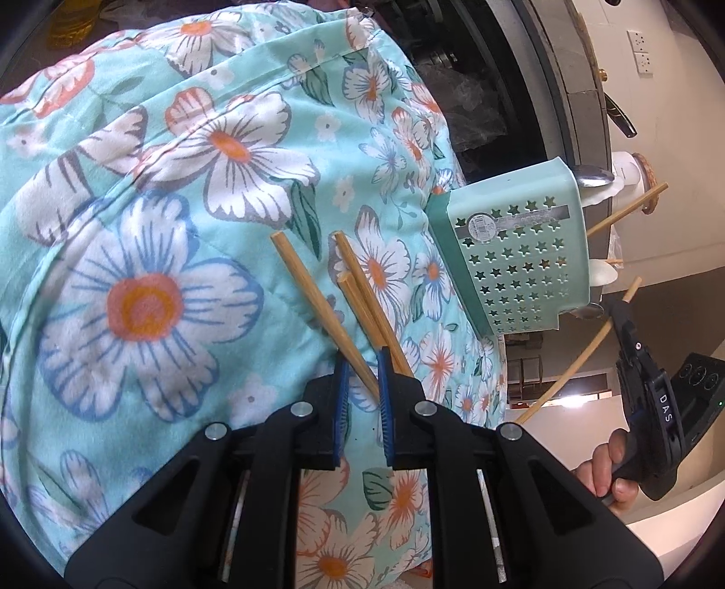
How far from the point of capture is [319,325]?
10.9 cm

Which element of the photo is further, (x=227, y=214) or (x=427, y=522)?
(x=427, y=522)

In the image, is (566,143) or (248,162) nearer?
(248,162)

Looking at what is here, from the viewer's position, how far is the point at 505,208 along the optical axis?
0.664ft

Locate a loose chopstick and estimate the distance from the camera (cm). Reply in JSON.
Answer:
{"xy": [313, 299], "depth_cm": 10.1}

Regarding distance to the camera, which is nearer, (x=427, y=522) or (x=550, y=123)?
(x=427, y=522)

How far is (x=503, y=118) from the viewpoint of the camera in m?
0.49

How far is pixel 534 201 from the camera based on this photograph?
18.6cm

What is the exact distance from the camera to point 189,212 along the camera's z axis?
0.230 ft

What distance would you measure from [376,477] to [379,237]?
135 mm

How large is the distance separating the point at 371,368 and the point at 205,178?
0.361 feet

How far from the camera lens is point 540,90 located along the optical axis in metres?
0.28

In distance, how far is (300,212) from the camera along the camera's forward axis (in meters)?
0.10

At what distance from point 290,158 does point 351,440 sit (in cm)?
12.7

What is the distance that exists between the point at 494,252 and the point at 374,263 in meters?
0.14

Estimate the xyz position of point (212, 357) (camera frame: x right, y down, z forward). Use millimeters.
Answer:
(-43, 20, 69)

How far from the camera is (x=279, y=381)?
8.8 cm

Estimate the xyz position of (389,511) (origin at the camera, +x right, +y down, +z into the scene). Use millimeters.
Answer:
(15, 131, 125)
